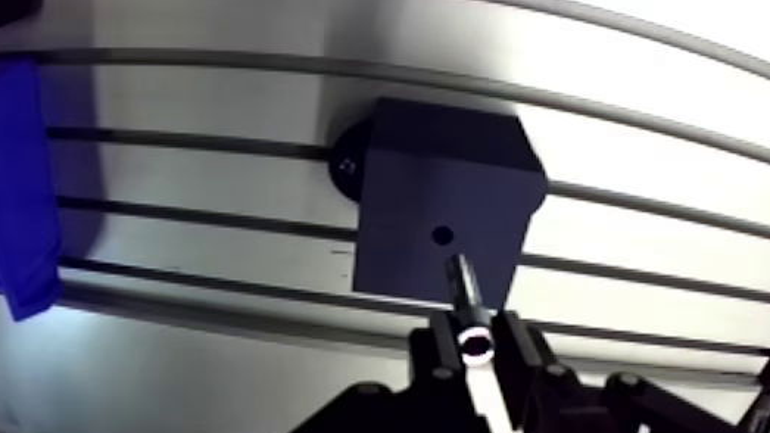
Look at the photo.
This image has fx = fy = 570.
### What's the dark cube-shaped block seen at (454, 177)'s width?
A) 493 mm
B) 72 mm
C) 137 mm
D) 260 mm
B

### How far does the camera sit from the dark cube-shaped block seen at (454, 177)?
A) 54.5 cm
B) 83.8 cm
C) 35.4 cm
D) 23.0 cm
D

